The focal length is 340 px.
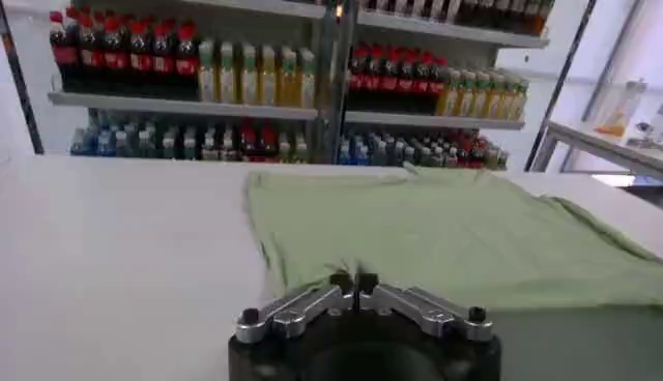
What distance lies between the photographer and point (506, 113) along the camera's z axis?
61.54 inches

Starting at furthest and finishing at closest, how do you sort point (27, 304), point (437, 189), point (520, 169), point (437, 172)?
point (520, 169) → point (437, 172) → point (437, 189) → point (27, 304)

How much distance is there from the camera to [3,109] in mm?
1630

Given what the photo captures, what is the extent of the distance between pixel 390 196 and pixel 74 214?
1.509 feet

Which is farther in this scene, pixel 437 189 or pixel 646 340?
pixel 437 189

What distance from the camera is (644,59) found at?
7.567ft

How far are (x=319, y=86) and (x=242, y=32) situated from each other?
45.1 cm

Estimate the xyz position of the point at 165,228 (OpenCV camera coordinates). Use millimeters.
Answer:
(-211, 42, 429)

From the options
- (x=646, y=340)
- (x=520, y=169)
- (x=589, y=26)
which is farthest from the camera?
(x=520, y=169)

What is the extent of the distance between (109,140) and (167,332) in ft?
3.880

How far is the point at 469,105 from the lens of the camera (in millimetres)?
1500

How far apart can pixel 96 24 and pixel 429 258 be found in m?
1.290

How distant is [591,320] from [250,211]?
1.432 ft

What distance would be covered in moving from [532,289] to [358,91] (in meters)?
1.112

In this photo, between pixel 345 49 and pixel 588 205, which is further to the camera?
pixel 345 49

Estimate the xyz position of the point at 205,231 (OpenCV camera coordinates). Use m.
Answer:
(-0.162, 0.046, 0.435)

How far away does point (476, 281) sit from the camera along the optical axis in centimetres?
41.4

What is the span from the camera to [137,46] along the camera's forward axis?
44.18 inches

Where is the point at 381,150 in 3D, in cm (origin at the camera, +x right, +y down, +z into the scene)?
(21.4, -19.3, 148.9)

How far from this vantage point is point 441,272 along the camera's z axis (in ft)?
1.377

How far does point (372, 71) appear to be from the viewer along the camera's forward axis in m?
1.352

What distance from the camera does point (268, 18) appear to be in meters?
1.433
